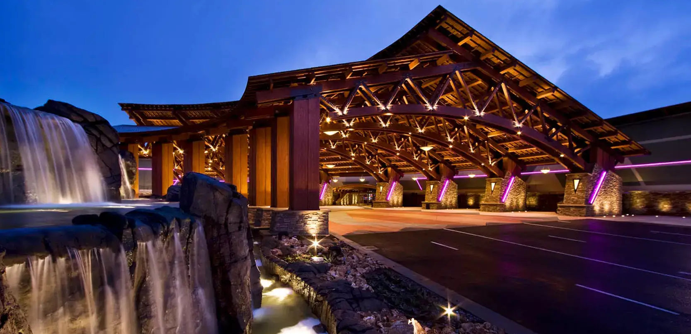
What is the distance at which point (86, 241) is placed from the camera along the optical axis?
316 cm

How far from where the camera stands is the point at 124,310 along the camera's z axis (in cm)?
360

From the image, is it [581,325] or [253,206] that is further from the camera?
[253,206]

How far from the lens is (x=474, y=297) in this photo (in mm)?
5668

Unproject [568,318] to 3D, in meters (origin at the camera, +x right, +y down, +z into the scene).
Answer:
(3.26, 2.22, 4.81)

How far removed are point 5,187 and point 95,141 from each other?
10.4ft

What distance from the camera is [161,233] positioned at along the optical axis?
4.11 m

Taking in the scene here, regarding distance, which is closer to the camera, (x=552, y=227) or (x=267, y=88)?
(x=267, y=88)

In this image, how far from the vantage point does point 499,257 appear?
9044 millimetres

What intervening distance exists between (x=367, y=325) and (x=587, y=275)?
5565 millimetres

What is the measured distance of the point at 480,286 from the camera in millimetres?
6298

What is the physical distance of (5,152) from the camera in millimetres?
6625

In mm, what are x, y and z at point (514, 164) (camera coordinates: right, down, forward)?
(14188, -198, 27625)

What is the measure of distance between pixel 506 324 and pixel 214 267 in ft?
14.3

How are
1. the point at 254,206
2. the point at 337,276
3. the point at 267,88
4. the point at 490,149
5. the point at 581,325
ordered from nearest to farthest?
the point at 581,325, the point at 337,276, the point at 267,88, the point at 254,206, the point at 490,149

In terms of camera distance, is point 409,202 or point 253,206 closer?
point 253,206

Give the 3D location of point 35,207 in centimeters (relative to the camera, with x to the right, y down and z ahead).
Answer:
(-568, 75, 600)

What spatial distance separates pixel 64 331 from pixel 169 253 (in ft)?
4.37

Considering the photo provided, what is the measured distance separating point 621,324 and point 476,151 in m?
23.4

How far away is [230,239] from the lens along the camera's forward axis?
5252 mm

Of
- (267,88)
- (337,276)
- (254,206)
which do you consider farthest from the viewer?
(254,206)

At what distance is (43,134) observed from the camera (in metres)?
7.50

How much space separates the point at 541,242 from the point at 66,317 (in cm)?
1278
